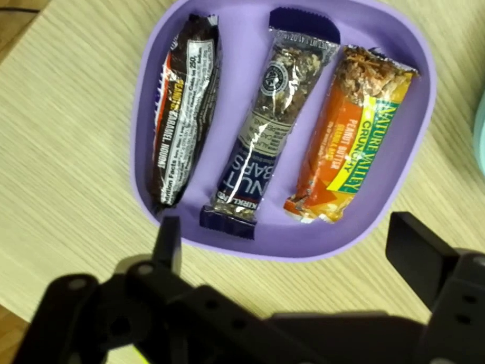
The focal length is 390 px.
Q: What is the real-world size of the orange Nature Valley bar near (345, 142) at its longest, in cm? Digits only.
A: 12.0
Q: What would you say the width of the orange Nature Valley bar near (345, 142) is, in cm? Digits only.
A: 4.3
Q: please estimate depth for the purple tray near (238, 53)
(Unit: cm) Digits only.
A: 25.1
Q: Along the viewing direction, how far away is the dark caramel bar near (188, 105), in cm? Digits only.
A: 24.7
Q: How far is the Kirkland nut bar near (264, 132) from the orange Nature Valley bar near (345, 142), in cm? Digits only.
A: 5.3
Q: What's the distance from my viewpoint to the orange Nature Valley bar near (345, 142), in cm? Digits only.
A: 24.7
